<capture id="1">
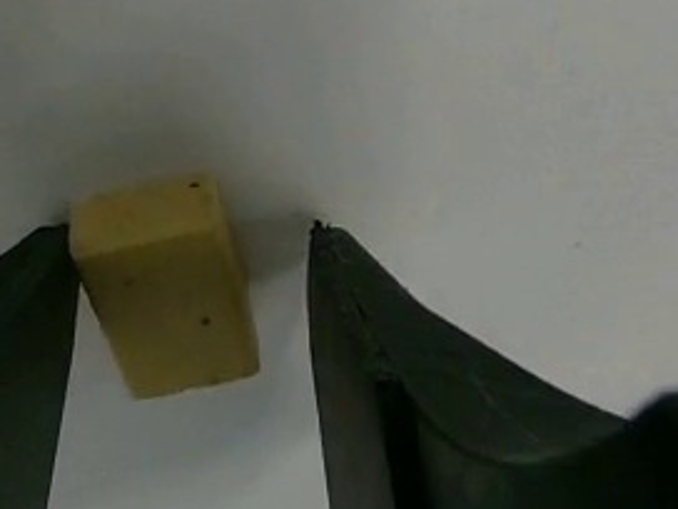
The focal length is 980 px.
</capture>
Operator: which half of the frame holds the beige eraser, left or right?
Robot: left
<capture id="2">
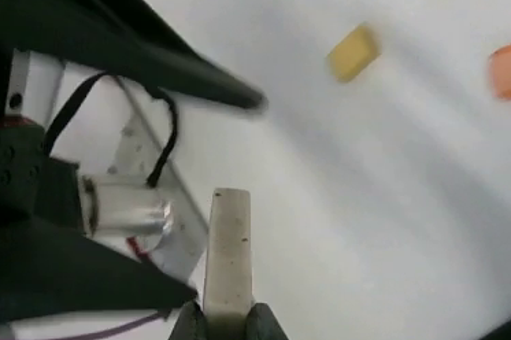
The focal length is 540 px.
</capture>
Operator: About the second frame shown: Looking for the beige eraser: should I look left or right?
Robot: right
